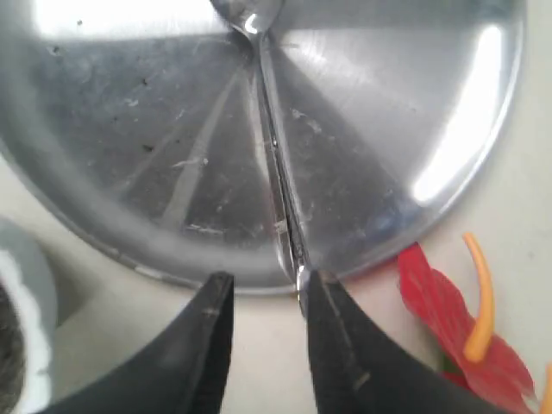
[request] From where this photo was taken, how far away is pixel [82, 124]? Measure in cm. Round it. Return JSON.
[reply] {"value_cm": 19}
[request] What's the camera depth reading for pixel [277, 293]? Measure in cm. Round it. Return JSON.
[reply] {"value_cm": 21}
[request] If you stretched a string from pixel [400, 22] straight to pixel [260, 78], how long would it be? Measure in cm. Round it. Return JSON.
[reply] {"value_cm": 7}
